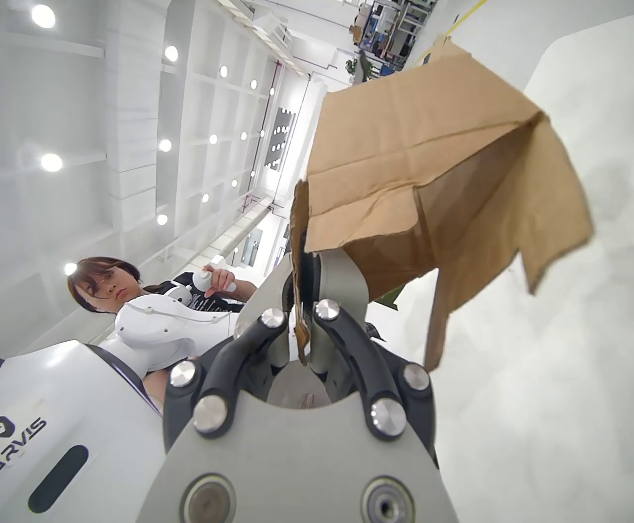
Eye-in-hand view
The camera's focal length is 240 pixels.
- farther from camera (the spot at [489, 54] vs the spot at [557, 418]): the spot at [489, 54]
- farther from camera (the spot at [153, 59] vs the spot at [551, 332]): the spot at [153, 59]
- farther from camera (the spot at [255, 304] vs the spot at [137, 45]): the spot at [137, 45]
- the spot at [551, 332] / the spot at [153, 59] distance: 489.2 cm
- the spot at [104, 346] distance from viewpoint: 37.2 cm
- range the spot at [137, 45] to the spot at [489, 54]: 415.4 cm
- the spot at [255, 304] / the spot at [557, 418] distance: 30.5 cm
